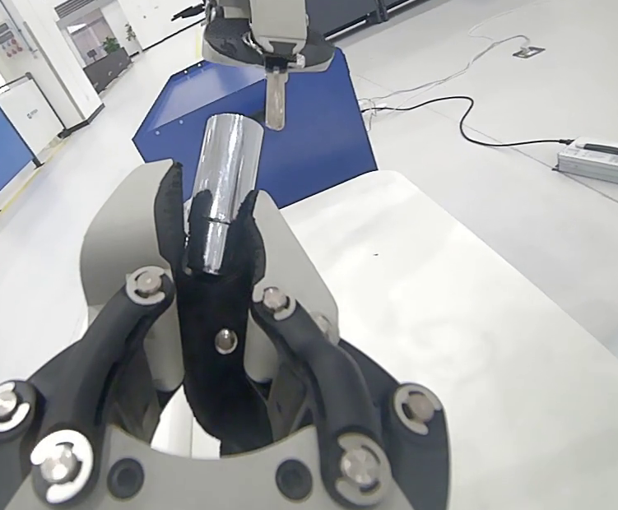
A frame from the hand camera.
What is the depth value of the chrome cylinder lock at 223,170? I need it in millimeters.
124 millimeters
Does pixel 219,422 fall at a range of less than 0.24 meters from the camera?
Yep
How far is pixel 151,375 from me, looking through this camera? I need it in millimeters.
88 millimeters
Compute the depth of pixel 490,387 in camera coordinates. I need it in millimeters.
386 millimeters
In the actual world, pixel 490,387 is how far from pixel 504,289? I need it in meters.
0.114 meters
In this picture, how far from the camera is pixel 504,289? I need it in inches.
18.0 inches
